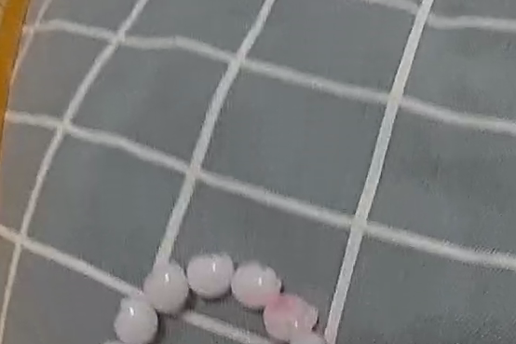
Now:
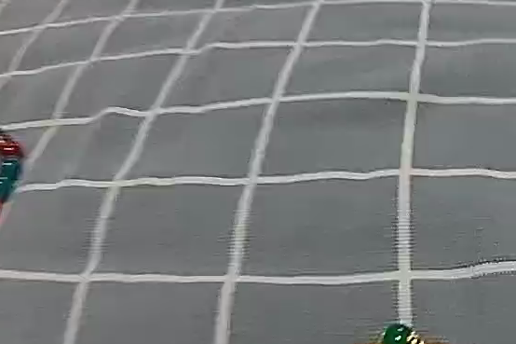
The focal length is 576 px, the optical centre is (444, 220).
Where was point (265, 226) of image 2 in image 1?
out of view
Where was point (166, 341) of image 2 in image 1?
out of view
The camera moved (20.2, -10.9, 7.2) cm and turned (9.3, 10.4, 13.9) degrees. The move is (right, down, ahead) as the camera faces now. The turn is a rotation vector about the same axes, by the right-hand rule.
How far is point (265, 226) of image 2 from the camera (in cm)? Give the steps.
In image 1: out of view, so can't triangulate
Depth ≈ 16.6 cm
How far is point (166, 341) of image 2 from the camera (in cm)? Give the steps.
In image 1: out of view, so can't triangulate
Depth ≈ 14.2 cm
